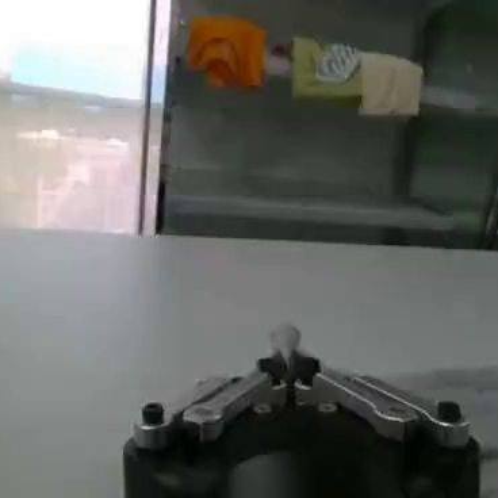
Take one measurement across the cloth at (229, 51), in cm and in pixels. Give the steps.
Real span ≈ 17.9 cm
Endpoints: (187, 49), (262, 53)
Span in the image = √((262 - 187)² + (53 - 49)²) = 75 px
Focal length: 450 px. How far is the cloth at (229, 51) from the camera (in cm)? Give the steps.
Distance = focal length · real span / span in the image = 450 · 17.9 / 75 = 107.4 cm
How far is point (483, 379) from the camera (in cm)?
34.3
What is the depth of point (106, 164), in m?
1.582
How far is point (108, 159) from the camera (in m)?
1.578
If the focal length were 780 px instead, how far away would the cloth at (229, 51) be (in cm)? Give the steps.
Distance = focal length · real span / span in the image = 780 · 17.9 / 75 = 186.2 cm
